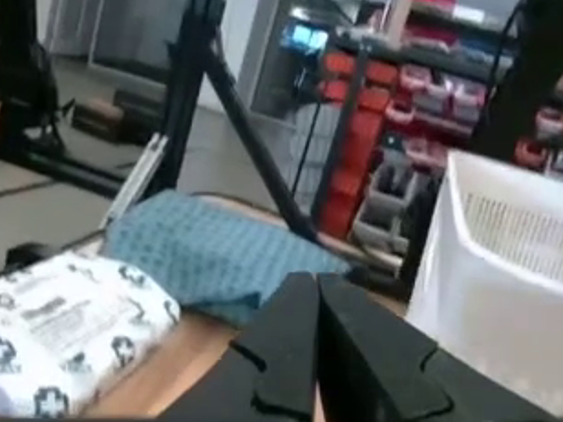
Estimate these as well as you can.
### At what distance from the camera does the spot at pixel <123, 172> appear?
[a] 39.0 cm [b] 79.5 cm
[b]

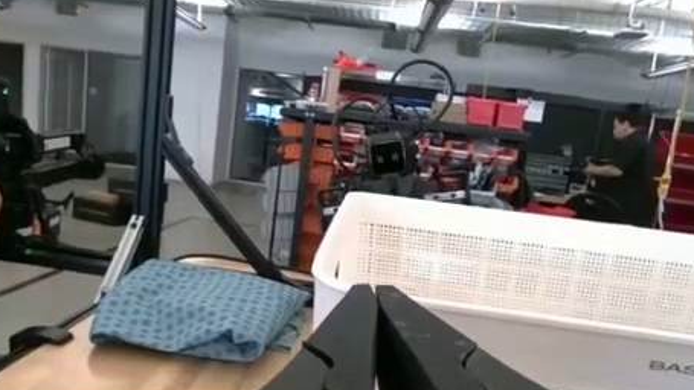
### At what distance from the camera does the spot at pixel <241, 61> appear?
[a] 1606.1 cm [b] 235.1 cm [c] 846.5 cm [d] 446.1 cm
[d]

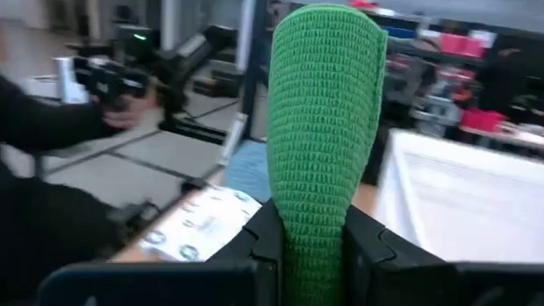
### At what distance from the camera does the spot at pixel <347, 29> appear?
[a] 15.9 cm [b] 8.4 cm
[b]

